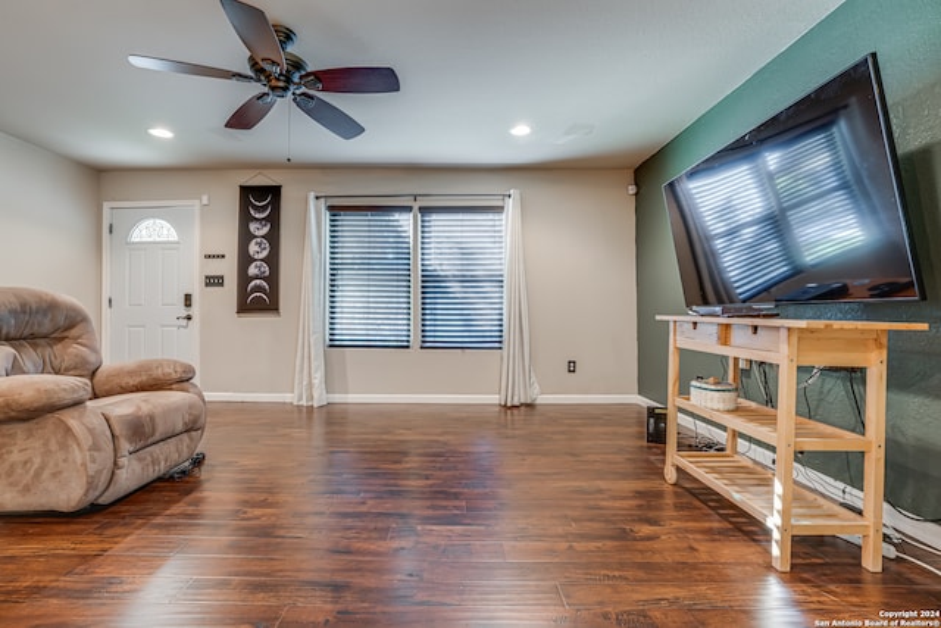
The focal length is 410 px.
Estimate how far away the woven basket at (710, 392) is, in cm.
199.9
